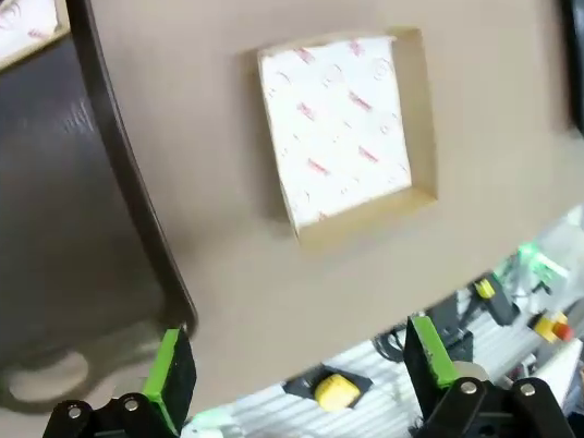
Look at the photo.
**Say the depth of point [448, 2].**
It's 29.5 centimeters away.

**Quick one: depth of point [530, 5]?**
The depth is 33.0 centimeters.

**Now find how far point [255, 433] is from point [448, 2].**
61.6 centimeters or so.

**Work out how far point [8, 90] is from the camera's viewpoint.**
It's about 19.7 centimeters away.

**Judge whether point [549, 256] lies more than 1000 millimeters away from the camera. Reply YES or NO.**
NO

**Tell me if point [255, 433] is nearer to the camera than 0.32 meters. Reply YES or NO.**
NO

